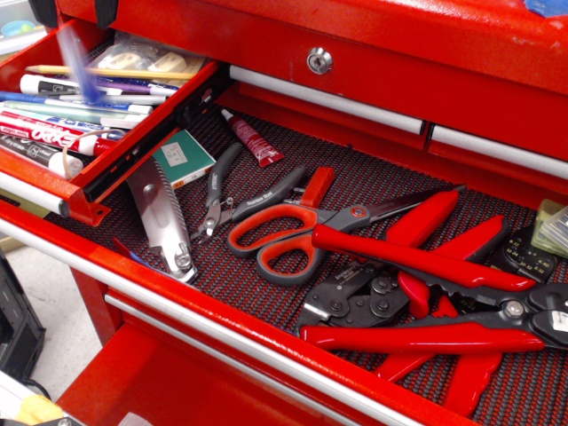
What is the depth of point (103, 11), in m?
0.348
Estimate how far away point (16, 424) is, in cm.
25.7
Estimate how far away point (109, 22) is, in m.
0.345
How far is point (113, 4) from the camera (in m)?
0.337
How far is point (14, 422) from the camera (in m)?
0.258
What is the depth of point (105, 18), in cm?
34.2
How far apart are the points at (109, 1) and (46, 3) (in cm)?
3.7
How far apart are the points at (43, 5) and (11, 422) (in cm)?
23.5
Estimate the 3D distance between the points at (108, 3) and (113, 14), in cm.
0.7
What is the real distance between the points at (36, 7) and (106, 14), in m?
0.040
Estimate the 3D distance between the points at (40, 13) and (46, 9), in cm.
0.5
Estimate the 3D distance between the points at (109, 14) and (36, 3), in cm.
4.2
